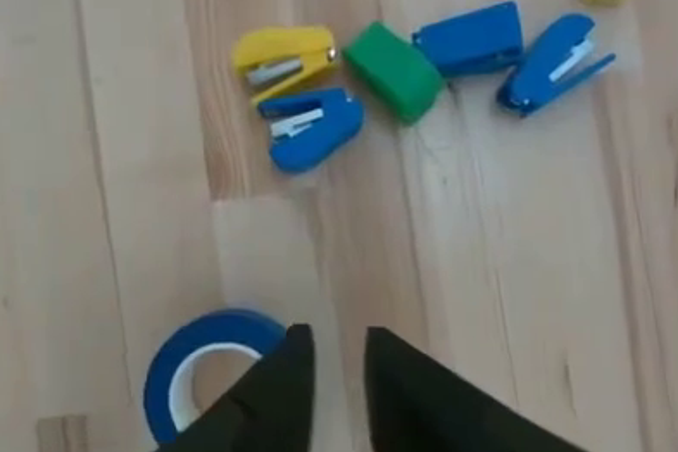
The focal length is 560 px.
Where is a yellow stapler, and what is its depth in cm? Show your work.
Pixel: (280, 54)
Edges: (243, 73), (331, 32)
Span in the image = √((331 - 243)² + (73 - 32)²) = 97 px
Real span ≈ 3.6 cm
Distance = focal length × real span / span in the image = 560 × 3.6 / 97 = 20.8 cm
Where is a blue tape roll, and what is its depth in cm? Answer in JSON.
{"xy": [238, 330], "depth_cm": 20.3}
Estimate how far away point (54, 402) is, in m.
0.23
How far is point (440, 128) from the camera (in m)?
0.22
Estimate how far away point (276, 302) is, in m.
0.23
